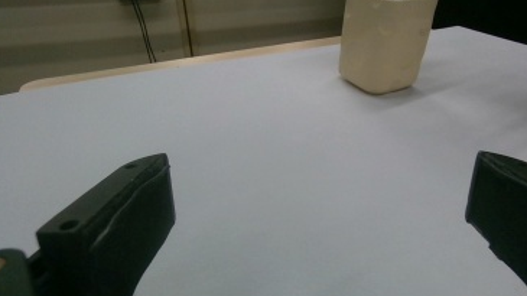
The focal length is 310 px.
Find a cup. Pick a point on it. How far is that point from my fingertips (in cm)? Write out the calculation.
Where the fingertips would meet: pixel (316, 165), depth ≈ 11.4 cm
Cup: pixel (387, 22), depth ≈ 32.3 cm
Forward = object depth − fingertip depth = 32.3 − 11.4 = 20.9 cm
Right of the fingertips ≈ 9.2 cm
Down from the fingertips ≈ -13.4 cm
Total distance = √(forward² + right² + down²) = √(20.9² + 9.2² + (-13.4)²) = 26.5 cm
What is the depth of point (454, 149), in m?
0.289
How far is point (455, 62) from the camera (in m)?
0.483
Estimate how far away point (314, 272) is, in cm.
18.2
